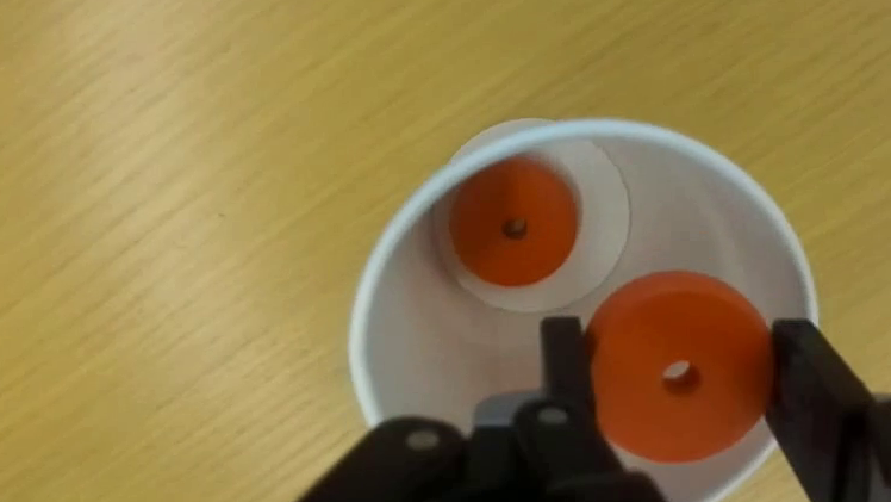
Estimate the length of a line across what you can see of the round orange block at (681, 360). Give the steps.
Physical span ≈ 3.6 cm
Opposite edges: (676, 271), (687, 461)
Span in pixels = sqrt((687 - 676)^2 + (461 - 271)^2) = 190 px
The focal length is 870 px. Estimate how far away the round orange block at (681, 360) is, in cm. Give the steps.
Distance = focal length * physical span / span in pixels = 870 * 3.6 / 190 = 16.5 cm
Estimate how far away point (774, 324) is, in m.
0.168
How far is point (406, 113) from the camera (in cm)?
25.6
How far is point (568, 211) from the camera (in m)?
0.260
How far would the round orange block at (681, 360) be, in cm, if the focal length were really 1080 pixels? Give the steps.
Distance = focal length * physical span / span in pixels = 1080 * 3.6 / 190 = 20.5 cm
